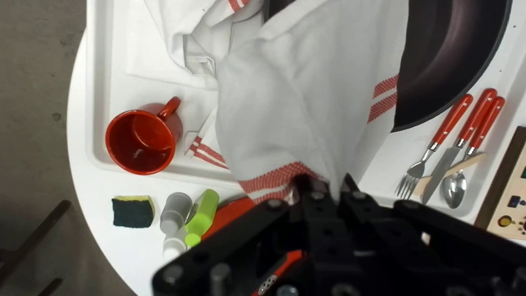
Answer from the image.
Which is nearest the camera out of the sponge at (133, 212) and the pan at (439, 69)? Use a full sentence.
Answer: Between the sponge at (133, 212) and the pan at (439, 69), the one that comes first in depth is the pan.
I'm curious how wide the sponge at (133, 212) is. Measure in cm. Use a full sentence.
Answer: The real width of the sponge at (133, 212) is roughly 7.0 cm.
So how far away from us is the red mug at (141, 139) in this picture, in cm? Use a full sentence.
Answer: From the viewpoint of this photo, the red mug at (141, 139) is 48.1 cm away.
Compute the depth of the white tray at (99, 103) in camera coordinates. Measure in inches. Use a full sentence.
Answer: The white tray at (99, 103) lies at roughly 17.8 in from the camera.
